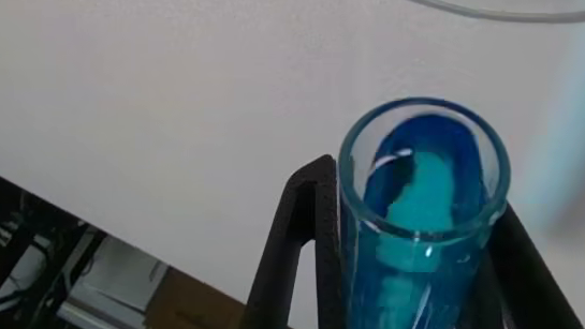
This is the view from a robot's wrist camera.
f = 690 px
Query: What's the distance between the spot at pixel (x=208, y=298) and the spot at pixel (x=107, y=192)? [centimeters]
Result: 220.5 cm
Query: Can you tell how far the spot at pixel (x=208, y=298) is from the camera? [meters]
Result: 2.540 m
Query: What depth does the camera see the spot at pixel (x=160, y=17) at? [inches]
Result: 8.9 in
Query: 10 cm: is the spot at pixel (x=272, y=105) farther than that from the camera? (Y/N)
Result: Y
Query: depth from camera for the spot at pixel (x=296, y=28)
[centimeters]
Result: 19.9 cm
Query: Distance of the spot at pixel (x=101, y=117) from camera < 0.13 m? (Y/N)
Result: N
